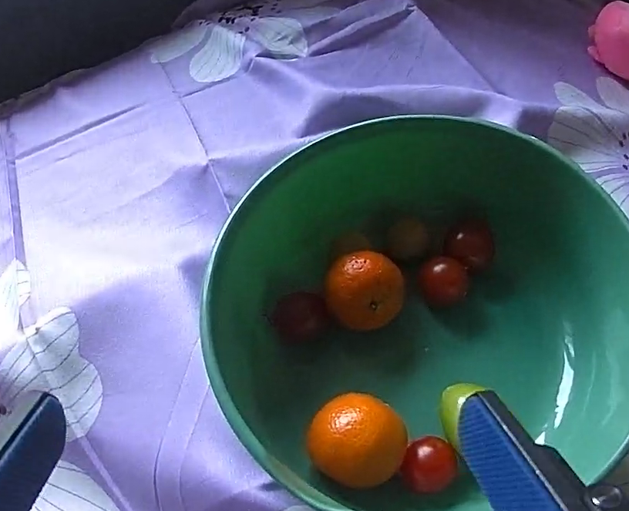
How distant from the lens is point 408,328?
0.834 feet

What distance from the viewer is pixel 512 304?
0.830 feet

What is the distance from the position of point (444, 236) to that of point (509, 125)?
0.386ft

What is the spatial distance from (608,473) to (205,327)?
163 mm

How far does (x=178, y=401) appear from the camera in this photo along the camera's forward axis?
21.1cm

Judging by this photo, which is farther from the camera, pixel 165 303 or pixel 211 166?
pixel 211 166

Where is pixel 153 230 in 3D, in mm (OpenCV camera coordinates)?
(-107, -17, 303)

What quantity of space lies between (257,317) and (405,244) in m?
0.095

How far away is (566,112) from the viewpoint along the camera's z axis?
32.8 cm

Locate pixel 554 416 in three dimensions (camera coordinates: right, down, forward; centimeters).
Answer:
(12.5, 8.1, 21.0)

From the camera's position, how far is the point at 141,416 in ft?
0.701

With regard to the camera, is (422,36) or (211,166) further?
(422,36)

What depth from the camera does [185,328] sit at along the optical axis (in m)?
0.230

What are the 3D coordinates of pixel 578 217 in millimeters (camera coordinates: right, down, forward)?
(138, -20, 218)

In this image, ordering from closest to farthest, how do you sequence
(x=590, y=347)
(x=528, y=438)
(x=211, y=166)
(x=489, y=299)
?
(x=528, y=438)
(x=590, y=347)
(x=489, y=299)
(x=211, y=166)

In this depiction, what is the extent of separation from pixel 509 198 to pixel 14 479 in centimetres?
25.7

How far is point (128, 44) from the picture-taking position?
1.565 feet

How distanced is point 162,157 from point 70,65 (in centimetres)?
24.2

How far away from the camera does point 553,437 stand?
0.201m

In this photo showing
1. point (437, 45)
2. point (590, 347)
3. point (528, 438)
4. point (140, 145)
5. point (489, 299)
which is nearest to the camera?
point (528, 438)

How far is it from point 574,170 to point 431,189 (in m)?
0.084

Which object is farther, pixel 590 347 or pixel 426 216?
pixel 426 216

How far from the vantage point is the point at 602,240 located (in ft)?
0.674
